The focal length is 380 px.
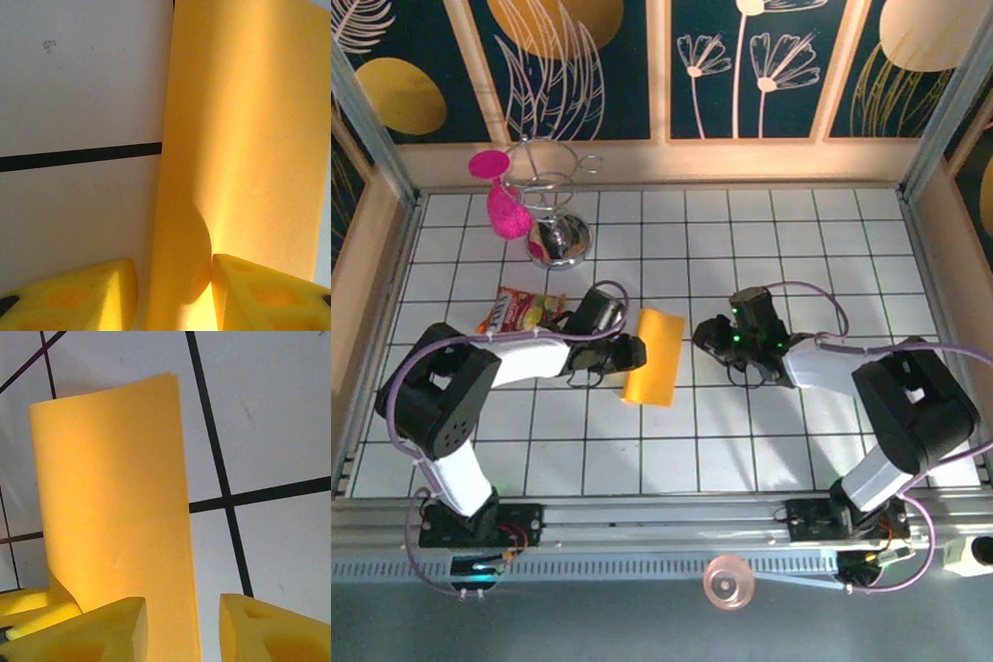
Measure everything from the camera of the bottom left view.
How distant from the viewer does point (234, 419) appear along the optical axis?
0.124 metres

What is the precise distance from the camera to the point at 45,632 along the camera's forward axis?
0.074m

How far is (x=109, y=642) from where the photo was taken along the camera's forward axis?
0.230 feet

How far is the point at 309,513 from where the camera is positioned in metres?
0.111

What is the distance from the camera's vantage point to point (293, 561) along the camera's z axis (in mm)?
117

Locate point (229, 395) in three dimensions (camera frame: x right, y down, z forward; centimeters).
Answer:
(2.1, -3.4, 12.4)

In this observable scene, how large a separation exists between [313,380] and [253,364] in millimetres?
21

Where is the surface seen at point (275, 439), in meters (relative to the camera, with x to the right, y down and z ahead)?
(0.034, -0.017, 0.115)

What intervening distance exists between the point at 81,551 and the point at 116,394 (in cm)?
7.9

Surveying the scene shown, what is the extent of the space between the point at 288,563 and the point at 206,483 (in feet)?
0.130

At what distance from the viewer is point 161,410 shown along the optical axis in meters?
0.147

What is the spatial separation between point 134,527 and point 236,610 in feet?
0.304

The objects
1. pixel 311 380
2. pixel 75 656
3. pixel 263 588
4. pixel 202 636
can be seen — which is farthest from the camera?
pixel 202 636

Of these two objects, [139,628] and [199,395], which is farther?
[199,395]

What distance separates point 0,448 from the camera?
0.871 ft

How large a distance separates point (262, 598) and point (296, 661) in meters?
0.055

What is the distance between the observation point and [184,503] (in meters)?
0.146

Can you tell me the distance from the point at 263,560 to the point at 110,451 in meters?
0.083

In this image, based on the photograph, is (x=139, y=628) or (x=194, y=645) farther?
(x=194, y=645)

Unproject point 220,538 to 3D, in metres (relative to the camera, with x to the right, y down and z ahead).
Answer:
(0.020, 0.015, 0.137)

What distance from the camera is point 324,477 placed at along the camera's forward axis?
0.106 meters

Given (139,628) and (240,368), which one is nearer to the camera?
(139,628)

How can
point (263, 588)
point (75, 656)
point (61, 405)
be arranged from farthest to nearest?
point (61, 405) > point (263, 588) > point (75, 656)
